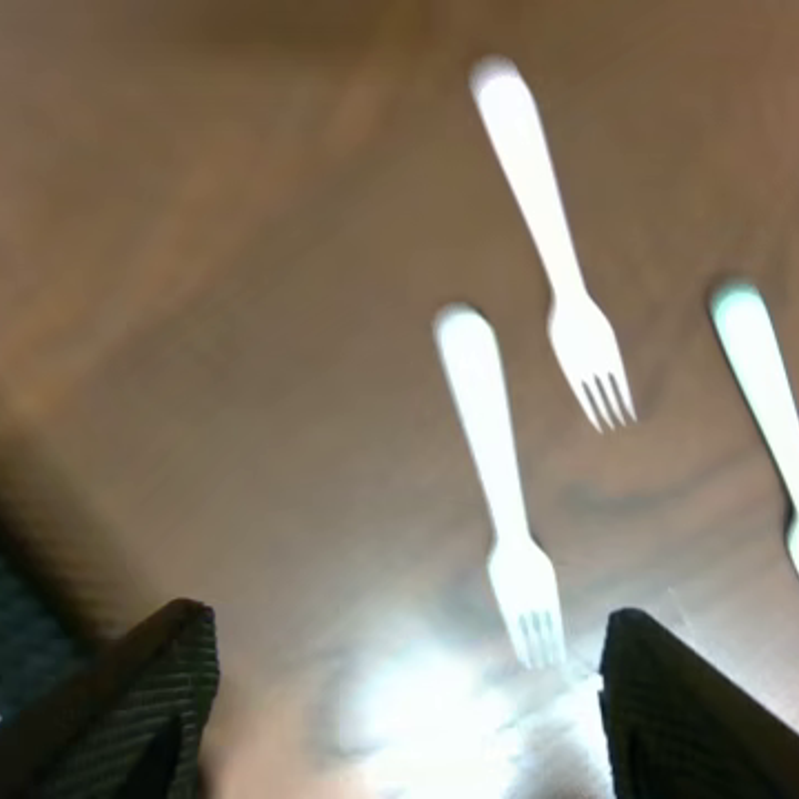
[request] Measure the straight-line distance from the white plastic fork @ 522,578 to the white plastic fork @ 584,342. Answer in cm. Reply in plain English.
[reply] Around 11.1 cm.
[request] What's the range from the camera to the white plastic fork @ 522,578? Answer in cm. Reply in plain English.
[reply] That's 33.2 cm.
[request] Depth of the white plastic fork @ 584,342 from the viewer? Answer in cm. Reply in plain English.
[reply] Depth: 32.0 cm.
